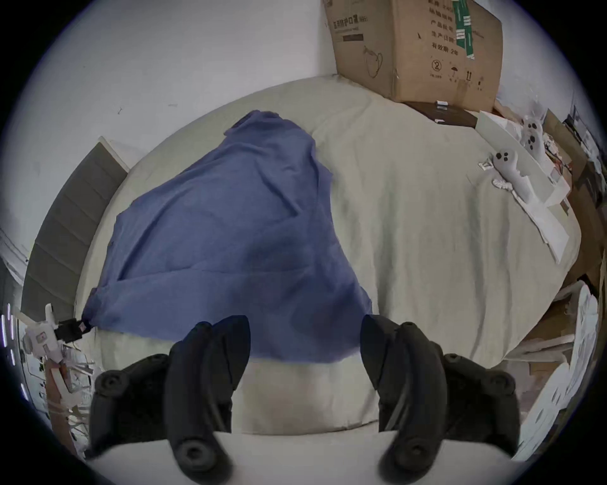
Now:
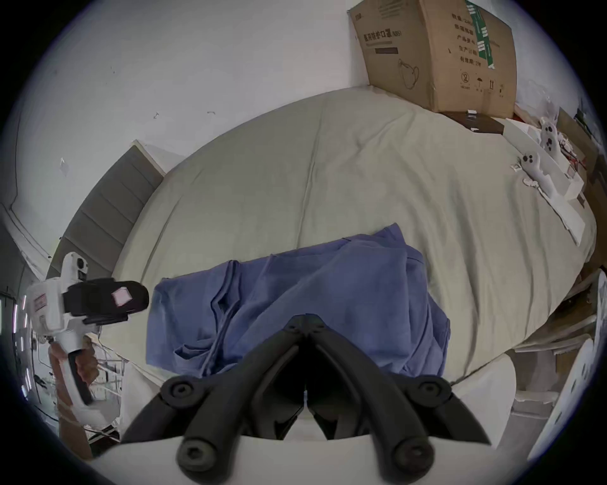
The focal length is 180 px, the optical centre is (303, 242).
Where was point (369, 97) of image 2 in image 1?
[329, 86]
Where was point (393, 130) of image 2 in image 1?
[337, 121]
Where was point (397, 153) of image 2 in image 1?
[330, 148]
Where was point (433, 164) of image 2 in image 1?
[371, 159]
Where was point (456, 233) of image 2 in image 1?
[377, 248]
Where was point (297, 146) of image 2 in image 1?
hidden
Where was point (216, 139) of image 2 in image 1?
[177, 131]
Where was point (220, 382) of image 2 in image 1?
on the gripper
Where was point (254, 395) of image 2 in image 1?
on the gripper
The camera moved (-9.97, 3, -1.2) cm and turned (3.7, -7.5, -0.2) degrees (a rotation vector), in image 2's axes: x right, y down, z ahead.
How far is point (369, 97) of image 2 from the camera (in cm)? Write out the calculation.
In image 1: (329, 86)
Lens distortion: too large to triangulate
Depth ≈ 54.1 cm
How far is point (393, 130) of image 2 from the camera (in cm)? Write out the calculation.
In image 1: (337, 121)
Lens distortion: too large to triangulate
Depth ≈ 34.8 cm
